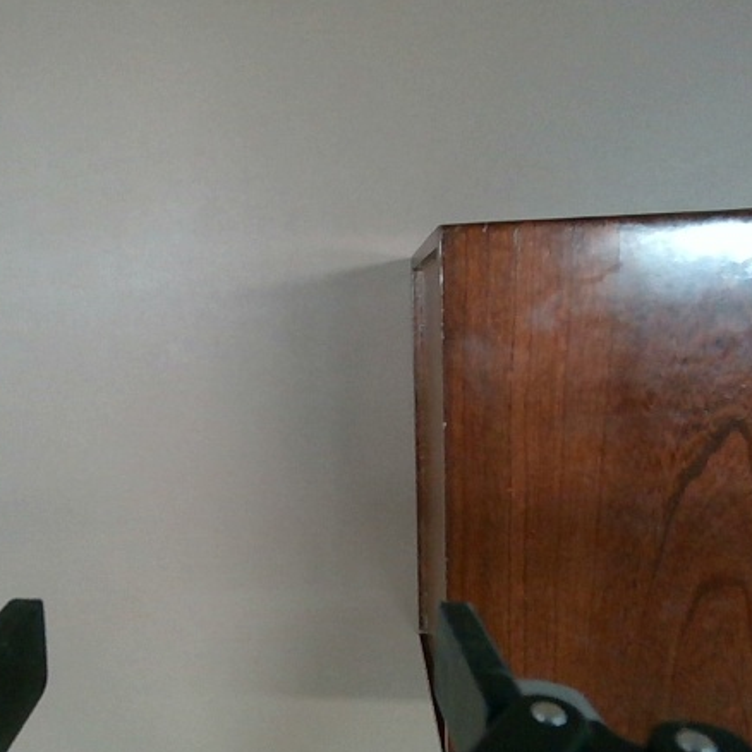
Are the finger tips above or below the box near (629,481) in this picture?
Below
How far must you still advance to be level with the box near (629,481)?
209 mm
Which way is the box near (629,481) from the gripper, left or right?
Right
